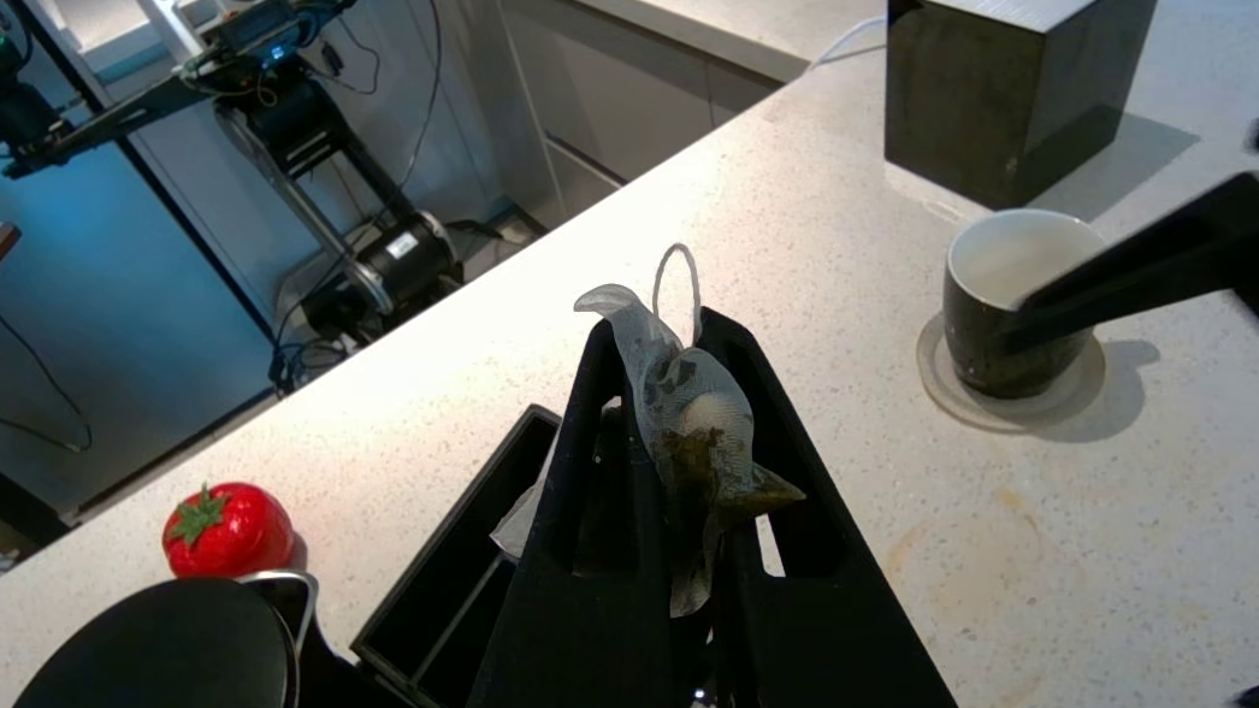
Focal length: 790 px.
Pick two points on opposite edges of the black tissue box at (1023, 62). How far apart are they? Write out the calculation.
True span ~ 18.8 cm
Edge pixels: (888, 21), (1128, 95)
Span in pixels = sqrt((1128 - 888)**2 + (95 - 21)**2) = 251 px
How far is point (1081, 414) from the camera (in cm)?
48.5
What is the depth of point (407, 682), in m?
0.385
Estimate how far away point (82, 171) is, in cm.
139.1
